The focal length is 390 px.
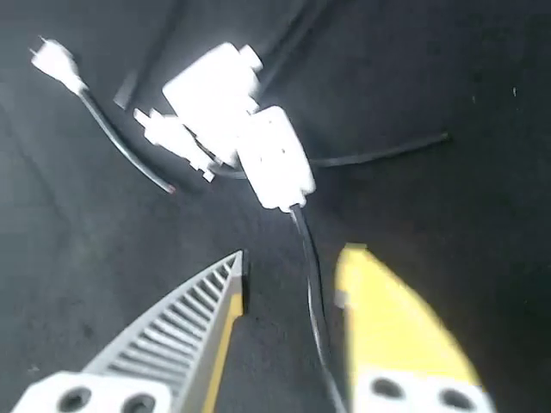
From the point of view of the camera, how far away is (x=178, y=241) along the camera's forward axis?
234mm

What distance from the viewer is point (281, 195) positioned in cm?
18.0

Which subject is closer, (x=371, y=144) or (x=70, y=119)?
(x=371, y=144)

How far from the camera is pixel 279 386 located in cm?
19.3

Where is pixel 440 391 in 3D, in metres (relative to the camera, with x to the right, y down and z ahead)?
(0.031, 0.035, 0.074)

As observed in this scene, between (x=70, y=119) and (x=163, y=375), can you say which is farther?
(x=70, y=119)

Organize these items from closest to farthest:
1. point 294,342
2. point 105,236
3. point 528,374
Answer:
point 528,374
point 294,342
point 105,236

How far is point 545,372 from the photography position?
154 millimetres

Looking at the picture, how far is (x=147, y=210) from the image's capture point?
0.25m

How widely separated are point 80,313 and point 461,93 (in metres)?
0.26

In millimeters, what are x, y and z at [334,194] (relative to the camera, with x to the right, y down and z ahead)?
(31, -7, 203)

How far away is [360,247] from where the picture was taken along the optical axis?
0.19 meters

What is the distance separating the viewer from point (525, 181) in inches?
6.76

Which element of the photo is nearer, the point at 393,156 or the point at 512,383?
the point at 512,383

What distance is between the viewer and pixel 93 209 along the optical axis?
0.26 metres

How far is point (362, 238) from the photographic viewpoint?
19.3 centimetres

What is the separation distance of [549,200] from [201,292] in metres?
0.15

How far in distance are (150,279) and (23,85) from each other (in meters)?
0.21

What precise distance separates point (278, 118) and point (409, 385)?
0.14m

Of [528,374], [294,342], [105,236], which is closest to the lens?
[528,374]

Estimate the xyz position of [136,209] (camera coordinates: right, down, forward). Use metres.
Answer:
(-0.089, 0.001, 0.250)

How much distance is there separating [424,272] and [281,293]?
71 mm

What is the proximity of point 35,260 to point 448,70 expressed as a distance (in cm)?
28.7
